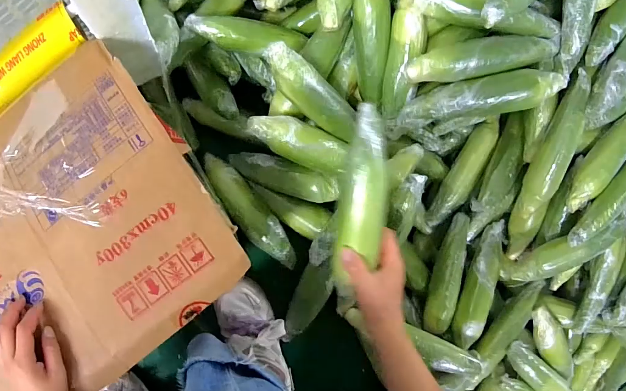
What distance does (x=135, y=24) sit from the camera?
39.0 cm

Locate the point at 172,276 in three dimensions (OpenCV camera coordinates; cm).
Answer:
(-14.4, 8.3, 36.2)

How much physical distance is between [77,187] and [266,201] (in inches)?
13.31

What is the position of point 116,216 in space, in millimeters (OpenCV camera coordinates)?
(-205, 22, 353)

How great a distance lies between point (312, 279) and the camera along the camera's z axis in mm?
583

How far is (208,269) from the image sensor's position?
0.369 metres

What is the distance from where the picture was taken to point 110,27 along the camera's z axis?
368 millimetres

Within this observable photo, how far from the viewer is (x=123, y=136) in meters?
0.369

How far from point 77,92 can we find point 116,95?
52 mm

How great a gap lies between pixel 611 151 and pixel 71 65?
0.796 metres

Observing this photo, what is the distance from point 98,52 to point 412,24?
1.383ft

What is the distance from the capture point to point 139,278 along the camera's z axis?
355 mm

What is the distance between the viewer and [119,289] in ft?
1.139

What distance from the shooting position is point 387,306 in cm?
41.5

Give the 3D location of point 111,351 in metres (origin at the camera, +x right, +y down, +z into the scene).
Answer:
(-0.214, 0.166, 0.334)

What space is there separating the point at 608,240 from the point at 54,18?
0.884 metres

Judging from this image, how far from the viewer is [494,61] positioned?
0.466 meters

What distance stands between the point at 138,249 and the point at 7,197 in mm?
183
